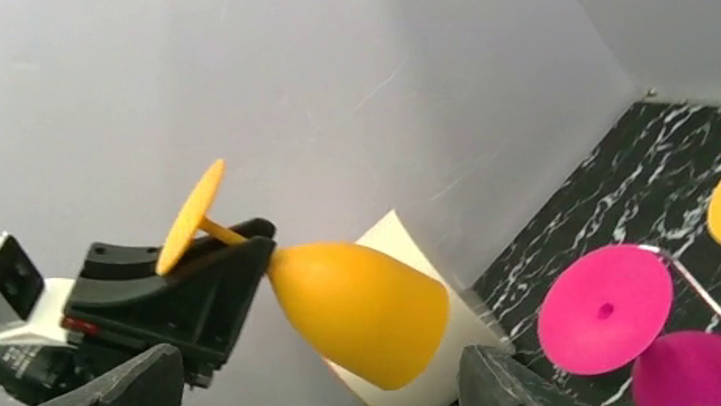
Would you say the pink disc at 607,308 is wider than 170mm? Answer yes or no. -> no
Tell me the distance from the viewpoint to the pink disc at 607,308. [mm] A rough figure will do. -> It's roughly 323mm from the lens.
